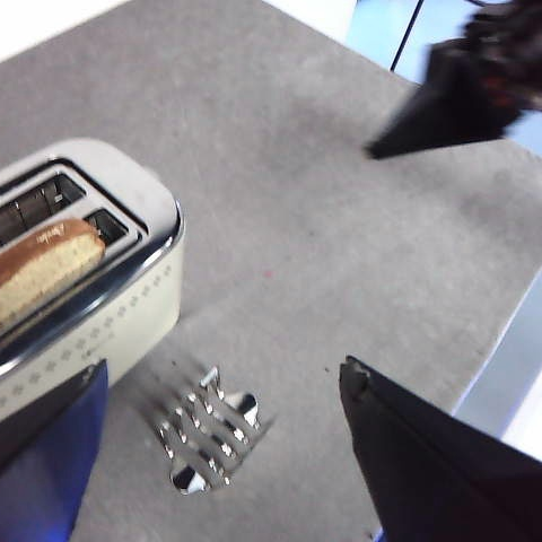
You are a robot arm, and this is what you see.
Of the two sideways gaps around the brown crust, is the gap to the left border the larger one?
No.
In photo terms, if a rope tied to the brown crust is pulled rightwards, does the brown crust move away from the centre or toward the centre?
Toward the centre.
